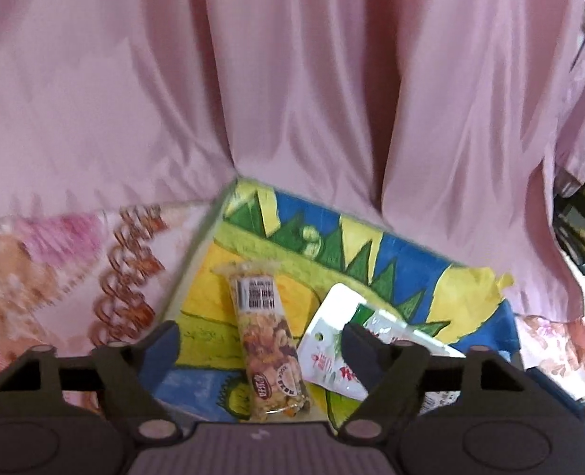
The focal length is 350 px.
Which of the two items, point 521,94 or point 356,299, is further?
point 521,94

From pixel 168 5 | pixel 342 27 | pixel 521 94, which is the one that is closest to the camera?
pixel 168 5

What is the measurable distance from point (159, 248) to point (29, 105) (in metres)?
0.23

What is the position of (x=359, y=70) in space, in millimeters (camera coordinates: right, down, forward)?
(88, -211, 404)

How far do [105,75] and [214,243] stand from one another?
0.24 meters

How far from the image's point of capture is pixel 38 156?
0.959ft

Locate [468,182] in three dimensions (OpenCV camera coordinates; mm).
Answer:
(266, -83, 476)

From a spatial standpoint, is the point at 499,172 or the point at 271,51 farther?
the point at 499,172

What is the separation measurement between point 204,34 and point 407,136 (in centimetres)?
27.1

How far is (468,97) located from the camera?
40.6 centimetres

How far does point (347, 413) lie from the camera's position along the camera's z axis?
0.24 metres

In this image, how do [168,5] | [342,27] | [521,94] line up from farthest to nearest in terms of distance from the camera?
[521,94]
[342,27]
[168,5]

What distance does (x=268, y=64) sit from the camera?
366mm

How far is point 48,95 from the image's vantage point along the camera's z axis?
0.977 feet

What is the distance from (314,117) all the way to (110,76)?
0.26m

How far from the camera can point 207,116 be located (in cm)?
40.3

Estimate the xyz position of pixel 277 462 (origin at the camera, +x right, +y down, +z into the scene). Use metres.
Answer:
(-0.002, 0.037, 0.049)

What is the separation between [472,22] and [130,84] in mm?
427

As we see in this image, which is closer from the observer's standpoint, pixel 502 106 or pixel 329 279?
pixel 329 279

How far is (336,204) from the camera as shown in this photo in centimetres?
47.9

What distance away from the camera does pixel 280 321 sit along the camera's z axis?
0.25 metres

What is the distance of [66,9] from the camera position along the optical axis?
266mm

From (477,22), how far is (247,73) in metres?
0.30
